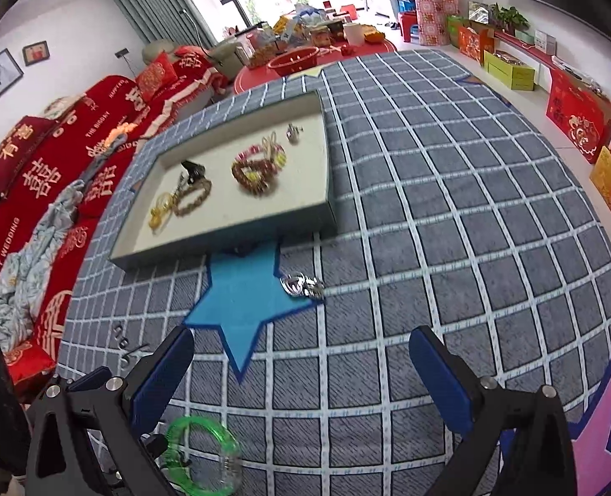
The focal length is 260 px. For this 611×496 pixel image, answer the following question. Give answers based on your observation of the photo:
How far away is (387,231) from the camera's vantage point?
0.194 meters

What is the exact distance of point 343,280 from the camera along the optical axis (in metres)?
0.185

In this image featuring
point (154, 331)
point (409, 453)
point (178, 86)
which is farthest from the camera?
point (178, 86)

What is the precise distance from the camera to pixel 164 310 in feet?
0.749

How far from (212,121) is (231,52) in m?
2.201

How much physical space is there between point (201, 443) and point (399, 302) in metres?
0.188

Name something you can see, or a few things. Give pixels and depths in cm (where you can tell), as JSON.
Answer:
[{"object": "blue star", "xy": [245, 301], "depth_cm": 20.3}, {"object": "red sofa", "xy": [37, 172]}]

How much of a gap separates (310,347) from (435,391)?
10.3 cm

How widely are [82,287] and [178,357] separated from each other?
42.7 cm

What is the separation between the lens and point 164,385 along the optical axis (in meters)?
0.073

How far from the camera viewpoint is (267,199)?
0.253 metres

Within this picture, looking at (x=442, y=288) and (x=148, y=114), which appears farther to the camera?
(x=148, y=114)

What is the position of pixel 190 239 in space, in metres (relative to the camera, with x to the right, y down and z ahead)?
(-0.105, -0.008, 0.218)

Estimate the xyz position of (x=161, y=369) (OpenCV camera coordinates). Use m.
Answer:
(-0.051, 0.043, 0.073)

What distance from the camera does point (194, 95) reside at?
151.9cm

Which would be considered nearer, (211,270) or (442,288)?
(442,288)

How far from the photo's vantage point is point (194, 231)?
26.8 cm

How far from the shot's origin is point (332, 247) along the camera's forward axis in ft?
0.662
